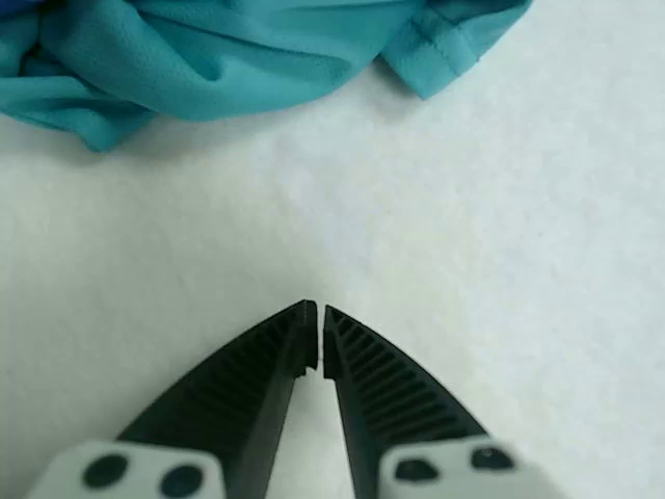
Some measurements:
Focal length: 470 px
Determine whether the spot at pixel [475, 353] or the spot at pixel [57, 483] is closer to the camera.
Answer: The spot at pixel [57, 483].
the camera and the teal shirt located at [207, 52] more than 20cm apart?
Answer: Nope.
So how far away from us is the spot at pixel [109, 175] in this picture?
Answer: 14.5cm.
Checking: how far is the spot at pixel [379, 271] from my camera right now?
Answer: 14.5cm.
How far are the spot at pixel [57, 483] and the teal shirt located at [207, 52] from each other?
Answer: 10.6cm.
